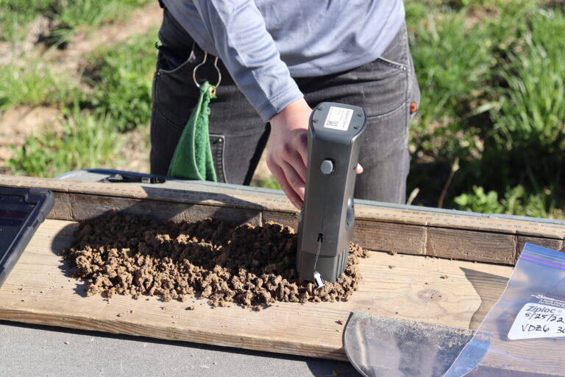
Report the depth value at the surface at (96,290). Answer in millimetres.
Approx. 1331 millimetres.
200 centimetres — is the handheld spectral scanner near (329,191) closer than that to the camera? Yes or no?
Yes.
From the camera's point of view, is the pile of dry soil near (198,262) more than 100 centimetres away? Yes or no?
Yes.
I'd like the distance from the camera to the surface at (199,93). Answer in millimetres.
Approx. 1625 millimetres.
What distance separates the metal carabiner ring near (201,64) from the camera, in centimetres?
Approx. 157.9 centimetres.
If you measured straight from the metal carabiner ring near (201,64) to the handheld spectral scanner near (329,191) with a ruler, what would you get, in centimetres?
Approx. 44.7 centimetres.
